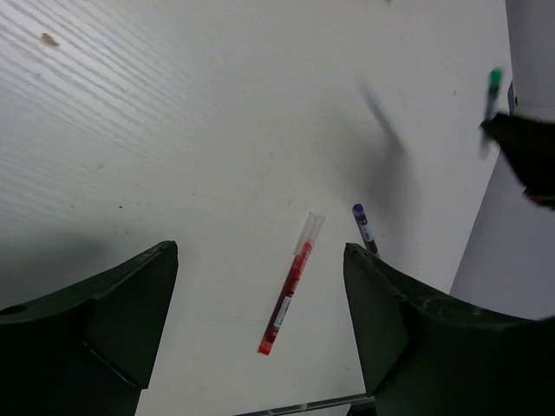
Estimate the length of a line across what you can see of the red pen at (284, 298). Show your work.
True size ~ 14.0 cm
Opposite edges: (263, 353), (317, 215)
Size in the image = sqrt((317 - 263)**2 + (353 - 215)**2) = 148 px
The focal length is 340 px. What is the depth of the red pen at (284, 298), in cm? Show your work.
Depth = focal length * true size / size in the image = 340 * 14.0 / 148 = 32.2 cm
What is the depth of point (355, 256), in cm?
12.7
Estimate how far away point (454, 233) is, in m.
0.69
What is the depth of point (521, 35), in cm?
65.6
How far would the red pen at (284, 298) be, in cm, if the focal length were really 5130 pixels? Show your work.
Depth = focal length * true size / size in the image = 5130 * 14.0 / 148 = 485.3 cm
